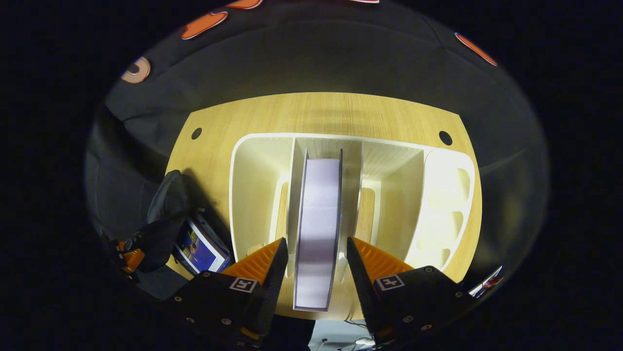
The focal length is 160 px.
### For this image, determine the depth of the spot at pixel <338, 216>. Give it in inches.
Its depth is about 4.5 in.

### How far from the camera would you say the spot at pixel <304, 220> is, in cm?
Its depth is about 11.6 cm.

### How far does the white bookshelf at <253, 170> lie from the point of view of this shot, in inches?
9.9 in, roughly.

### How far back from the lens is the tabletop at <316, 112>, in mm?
It's 410 mm away.

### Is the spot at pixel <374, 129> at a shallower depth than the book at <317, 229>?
No.

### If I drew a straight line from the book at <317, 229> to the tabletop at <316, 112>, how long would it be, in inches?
I'd say 15.6 in.

